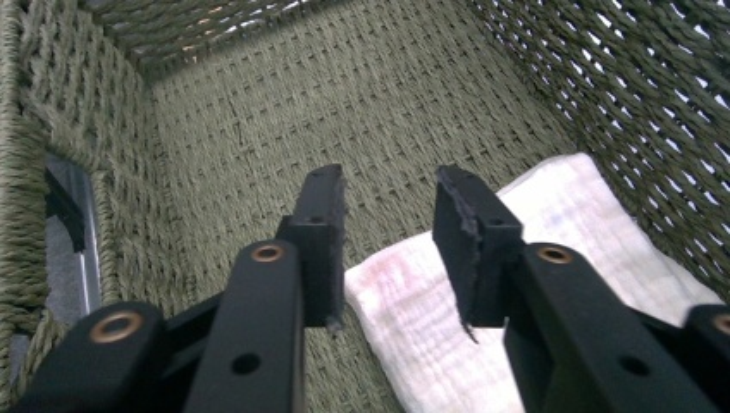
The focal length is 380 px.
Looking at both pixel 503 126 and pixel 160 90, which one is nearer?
pixel 503 126

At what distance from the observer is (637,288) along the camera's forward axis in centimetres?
16.9

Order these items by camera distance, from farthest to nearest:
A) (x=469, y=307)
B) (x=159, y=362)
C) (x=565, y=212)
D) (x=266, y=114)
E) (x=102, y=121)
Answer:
(x=266, y=114) → (x=102, y=121) → (x=565, y=212) → (x=469, y=307) → (x=159, y=362)

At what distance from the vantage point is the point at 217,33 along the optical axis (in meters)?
0.30

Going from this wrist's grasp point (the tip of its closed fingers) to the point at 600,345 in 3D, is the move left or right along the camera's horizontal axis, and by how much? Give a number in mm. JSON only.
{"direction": "right", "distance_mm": 24}

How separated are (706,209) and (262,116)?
0.26 m

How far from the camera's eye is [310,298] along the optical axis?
0.08 metres

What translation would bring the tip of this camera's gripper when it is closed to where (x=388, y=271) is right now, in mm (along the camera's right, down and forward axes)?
(2, 30, 76)

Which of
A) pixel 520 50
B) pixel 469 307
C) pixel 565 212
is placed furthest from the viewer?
pixel 520 50

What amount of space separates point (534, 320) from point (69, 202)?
125.3cm

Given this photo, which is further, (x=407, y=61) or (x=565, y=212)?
(x=407, y=61)

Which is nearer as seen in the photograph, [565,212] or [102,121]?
[565,212]

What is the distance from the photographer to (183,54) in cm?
30.1

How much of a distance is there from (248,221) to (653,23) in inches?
8.92

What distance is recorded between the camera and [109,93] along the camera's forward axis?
9.04 inches

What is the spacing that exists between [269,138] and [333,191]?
18.1 centimetres

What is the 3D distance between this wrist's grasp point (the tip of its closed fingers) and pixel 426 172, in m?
0.13

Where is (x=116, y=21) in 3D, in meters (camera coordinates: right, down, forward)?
(-0.176, -0.131, 0.262)

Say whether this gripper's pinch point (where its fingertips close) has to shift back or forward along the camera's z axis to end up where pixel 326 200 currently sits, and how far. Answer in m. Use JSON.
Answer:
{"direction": "back", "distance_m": 0.022}

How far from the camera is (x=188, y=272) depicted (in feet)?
0.76

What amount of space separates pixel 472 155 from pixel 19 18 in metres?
0.24

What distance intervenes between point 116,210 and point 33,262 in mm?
63

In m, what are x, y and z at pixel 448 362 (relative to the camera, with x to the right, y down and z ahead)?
(0.039, 0.072, 0.172)

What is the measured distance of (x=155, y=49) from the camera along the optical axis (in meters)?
0.29

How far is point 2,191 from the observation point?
12.9 centimetres

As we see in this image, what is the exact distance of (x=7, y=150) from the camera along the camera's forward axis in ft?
0.45

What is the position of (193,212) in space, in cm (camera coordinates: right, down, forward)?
(-11.4, 0.4, 24.7)
